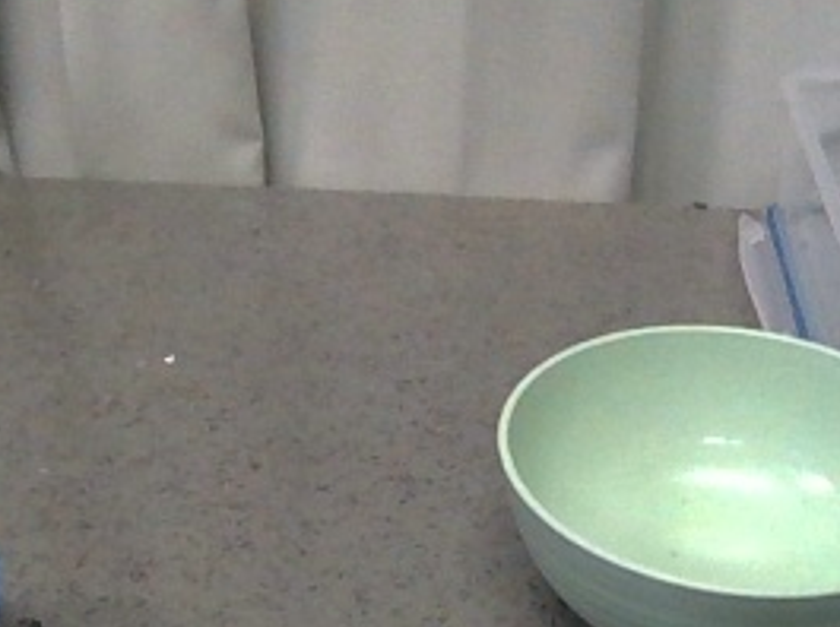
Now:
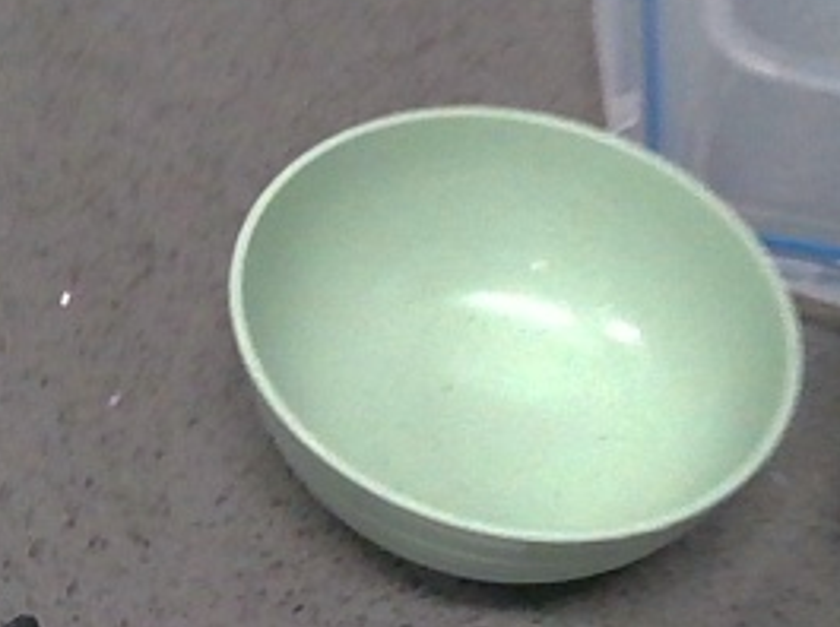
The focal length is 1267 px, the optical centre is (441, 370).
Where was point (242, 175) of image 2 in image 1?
[475, 423]
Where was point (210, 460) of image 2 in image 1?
[486, 621]
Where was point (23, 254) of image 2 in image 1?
[309, 490]
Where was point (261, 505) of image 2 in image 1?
out of view
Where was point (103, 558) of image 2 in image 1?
out of view
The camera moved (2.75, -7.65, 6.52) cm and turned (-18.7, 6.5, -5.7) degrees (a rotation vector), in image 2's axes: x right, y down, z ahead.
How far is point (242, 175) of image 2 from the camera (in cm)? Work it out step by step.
Same point in image 1: (475, 423)
Lens distortion: small
Without the rotation = (475, 423) rotated by (18.7, -6.5, 5.7) degrees = (344, -5)
Disparity in y = -5 − 175 = -180 px
Pixels from centre = -5 − 370 = -375 px
Depth = (focal length × move down − pixels from centre × move ahead) ÷ disparity = (1267 × (-7.65) − (-375) × 6.52) ÷ (-180) = (-9692.55 − (-2445)) ÷ (-180) = -7247.55 ÷ (-180) = 40.3 cm
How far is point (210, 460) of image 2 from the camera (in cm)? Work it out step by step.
Same point in image 1: (486, 621)
Lens distortion: small
Without the rotation = (486, 621) rotated by (18.7, -6.5, 5.7) degrees = (337, 200)
Disparity in y = 200 − 460 = -260 px
Pixels from centre = 200 − 370 = -170 px
Depth = (focal length × move down − pixels from centre × move ahead) ÷ disparity = (1267 × (-7.65) − (-170) × 6.52) ÷ (-260) = (-9692.55 − (-1108.4)) ÷ (-260) = -8584.15 ÷ (-260) = 33.0 cm
